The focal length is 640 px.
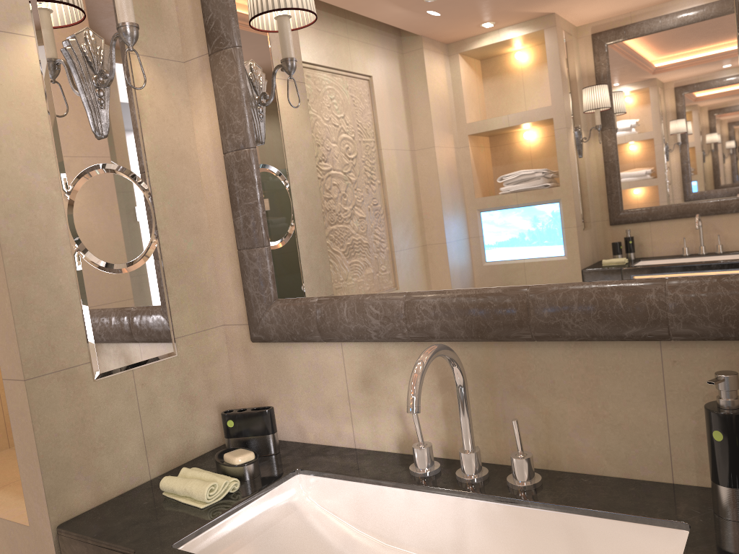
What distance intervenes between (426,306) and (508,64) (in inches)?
17.9

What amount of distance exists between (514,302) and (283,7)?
769mm

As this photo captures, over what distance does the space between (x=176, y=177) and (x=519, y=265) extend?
83 cm

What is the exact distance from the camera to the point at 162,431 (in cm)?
142

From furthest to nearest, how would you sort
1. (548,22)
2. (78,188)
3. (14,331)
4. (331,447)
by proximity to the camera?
(331,447) > (78,188) > (14,331) > (548,22)

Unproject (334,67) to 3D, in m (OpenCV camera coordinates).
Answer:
(-0.07, -0.42, 1.27)

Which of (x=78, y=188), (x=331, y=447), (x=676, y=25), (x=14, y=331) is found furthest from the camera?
(x=331, y=447)

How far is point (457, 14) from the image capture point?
1.12 m

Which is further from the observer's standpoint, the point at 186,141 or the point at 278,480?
the point at 186,141

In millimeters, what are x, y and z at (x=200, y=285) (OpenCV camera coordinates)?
(-403, 20, 1531)

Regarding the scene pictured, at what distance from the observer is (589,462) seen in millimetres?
1123

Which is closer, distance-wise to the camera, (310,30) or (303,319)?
(310,30)

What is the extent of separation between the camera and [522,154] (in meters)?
1.09

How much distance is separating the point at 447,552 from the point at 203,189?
3.21 feet

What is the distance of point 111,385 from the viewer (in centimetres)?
132

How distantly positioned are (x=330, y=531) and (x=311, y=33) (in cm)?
99

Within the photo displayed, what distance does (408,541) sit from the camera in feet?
3.85

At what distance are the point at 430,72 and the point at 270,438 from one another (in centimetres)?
85

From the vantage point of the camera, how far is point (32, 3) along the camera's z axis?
123cm

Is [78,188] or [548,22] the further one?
[78,188]

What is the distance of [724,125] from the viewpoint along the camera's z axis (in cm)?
92

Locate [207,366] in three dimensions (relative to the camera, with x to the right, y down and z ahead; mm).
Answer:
(-388, 213, 1532)

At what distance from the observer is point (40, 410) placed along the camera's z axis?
119 cm
